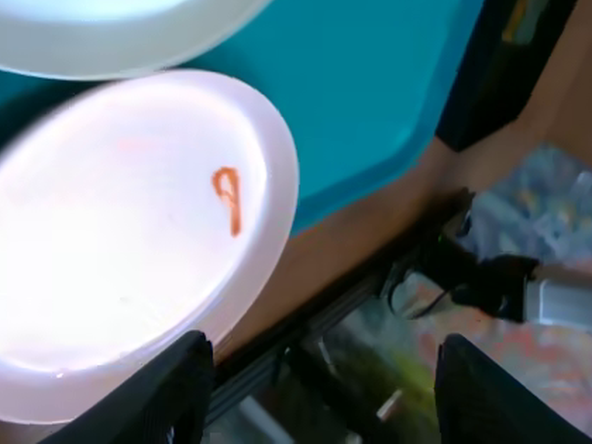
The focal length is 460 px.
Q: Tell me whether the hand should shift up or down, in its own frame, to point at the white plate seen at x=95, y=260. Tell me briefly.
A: Move down.
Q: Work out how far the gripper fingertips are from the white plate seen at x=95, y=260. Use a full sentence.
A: The distance separating the white plate seen at x=95, y=260 from the fingertips is 6.3 inches.
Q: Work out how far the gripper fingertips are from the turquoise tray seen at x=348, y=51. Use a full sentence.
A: The distance separating the turquoise tray from the fingertips is 9.1 inches.
